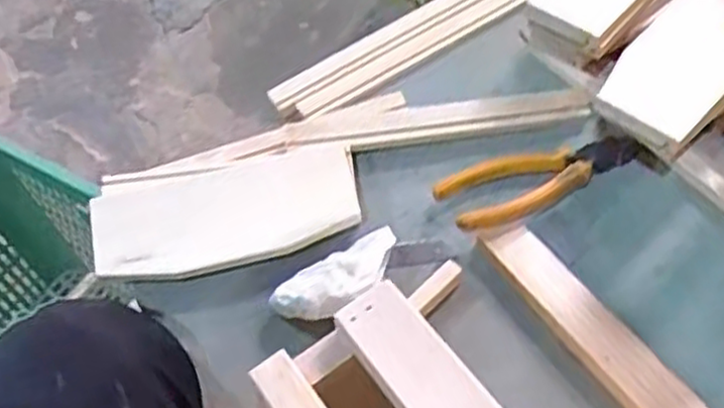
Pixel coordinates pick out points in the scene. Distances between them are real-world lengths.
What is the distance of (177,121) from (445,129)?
875 millimetres

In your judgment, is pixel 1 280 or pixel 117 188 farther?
pixel 1 280

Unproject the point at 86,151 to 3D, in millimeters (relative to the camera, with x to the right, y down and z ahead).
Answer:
(-503, -95, 1337)

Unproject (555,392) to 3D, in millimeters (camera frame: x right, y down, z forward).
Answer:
(116, 113, 441)

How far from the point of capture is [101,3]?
4.671ft

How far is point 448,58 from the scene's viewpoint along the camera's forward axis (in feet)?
1.946

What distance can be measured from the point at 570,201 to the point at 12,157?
68.9 centimetres

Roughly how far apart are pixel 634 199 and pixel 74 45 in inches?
46.01

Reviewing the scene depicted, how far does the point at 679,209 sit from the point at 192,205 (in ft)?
1.119

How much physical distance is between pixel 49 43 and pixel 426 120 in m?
1.163

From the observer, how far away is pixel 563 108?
540 millimetres

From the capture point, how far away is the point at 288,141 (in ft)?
1.761

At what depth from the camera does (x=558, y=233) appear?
1.649 feet

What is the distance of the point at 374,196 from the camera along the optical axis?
531 millimetres

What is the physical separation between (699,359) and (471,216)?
0.163 m

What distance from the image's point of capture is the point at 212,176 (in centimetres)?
53.1

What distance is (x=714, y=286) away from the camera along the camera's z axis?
1.559 ft

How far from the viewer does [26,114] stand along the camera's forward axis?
129.3 cm

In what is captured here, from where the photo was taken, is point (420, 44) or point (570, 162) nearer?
point (570, 162)

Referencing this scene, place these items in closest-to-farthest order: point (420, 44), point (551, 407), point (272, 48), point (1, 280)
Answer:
point (551, 407) → point (420, 44) → point (1, 280) → point (272, 48)

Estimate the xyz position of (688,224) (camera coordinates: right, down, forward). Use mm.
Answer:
(222, 14, 499)

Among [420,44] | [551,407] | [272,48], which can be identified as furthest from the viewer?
[272,48]

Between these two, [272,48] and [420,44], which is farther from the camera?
[272,48]
